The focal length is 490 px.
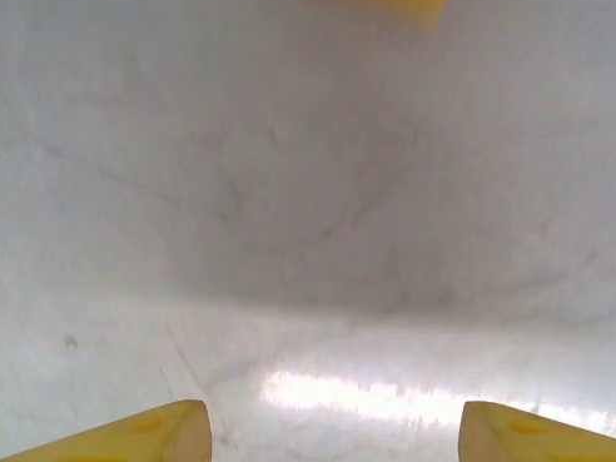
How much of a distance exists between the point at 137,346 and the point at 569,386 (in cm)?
12.4

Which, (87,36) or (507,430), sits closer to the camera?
(507,430)

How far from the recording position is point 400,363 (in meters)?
0.136

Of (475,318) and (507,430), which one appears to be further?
(475,318)

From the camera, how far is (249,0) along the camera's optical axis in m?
0.128

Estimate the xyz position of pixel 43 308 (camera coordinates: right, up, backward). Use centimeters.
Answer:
(-7.9, -2.3, -15.0)

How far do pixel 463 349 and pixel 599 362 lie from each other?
3.6 cm

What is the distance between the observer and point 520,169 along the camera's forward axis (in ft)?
0.406

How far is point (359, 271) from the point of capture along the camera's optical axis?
13.4 centimetres

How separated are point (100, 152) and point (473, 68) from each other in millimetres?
103

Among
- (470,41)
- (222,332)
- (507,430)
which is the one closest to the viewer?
(507,430)

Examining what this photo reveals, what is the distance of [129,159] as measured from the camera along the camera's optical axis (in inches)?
5.47

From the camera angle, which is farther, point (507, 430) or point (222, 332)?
point (222, 332)

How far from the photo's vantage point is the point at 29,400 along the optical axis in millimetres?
155

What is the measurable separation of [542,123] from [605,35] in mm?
25

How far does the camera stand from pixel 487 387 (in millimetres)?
133

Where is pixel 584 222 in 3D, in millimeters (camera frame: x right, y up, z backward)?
(71, 2, -123)

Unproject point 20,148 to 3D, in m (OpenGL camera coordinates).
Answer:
(-0.082, 0.023, -0.143)

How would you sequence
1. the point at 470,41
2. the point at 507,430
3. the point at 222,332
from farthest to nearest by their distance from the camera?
1. the point at 222,332
2. the point at 470,41
3. the point at 507,430

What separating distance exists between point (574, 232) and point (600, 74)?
0.130 feet

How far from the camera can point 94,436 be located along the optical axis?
0.075 m

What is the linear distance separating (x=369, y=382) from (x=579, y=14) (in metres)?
0.109

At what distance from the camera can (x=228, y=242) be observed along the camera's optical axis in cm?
13.8
